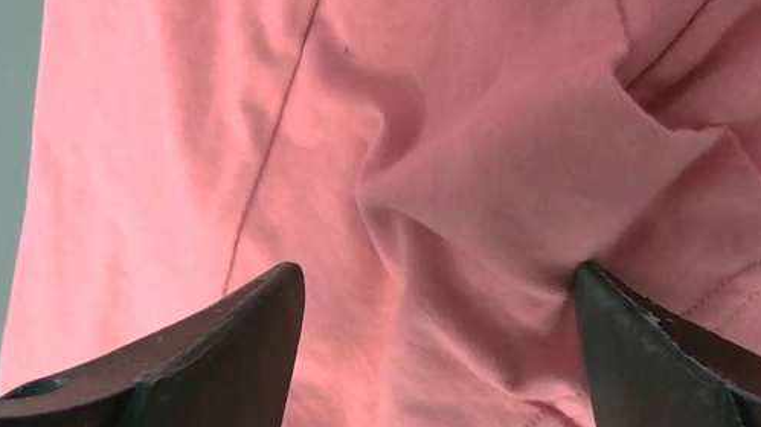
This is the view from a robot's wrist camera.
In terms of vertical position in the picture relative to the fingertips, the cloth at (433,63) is further up.
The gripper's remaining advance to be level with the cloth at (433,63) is 0.040 m.
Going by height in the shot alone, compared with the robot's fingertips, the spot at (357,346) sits lower.
